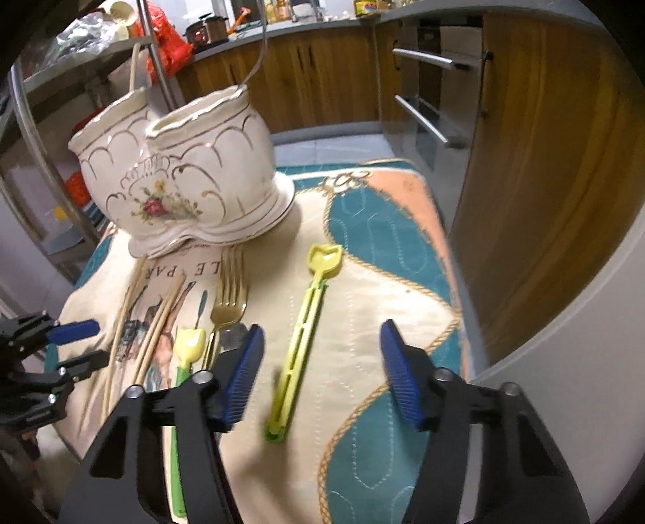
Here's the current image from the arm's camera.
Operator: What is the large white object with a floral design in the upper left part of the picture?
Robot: A ceramic utensil holder
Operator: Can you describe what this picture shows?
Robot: Black gripper fingers with blue tips reach over a patterned cloth holding a fork, chopsticks, green-and-yellow utensils and a white floral ceramic holder, with wooden kitchen cabinets behind.
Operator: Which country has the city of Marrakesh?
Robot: Marrakesh is in Morocco.
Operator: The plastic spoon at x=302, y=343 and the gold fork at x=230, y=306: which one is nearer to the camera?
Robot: the plastic spoon
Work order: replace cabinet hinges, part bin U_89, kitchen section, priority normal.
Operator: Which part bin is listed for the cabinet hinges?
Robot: U_89
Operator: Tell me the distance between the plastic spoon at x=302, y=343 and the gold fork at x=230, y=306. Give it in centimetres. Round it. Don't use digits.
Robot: six centimetres
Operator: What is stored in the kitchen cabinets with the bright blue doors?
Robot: The cabinet doors are brown wood, not blue.
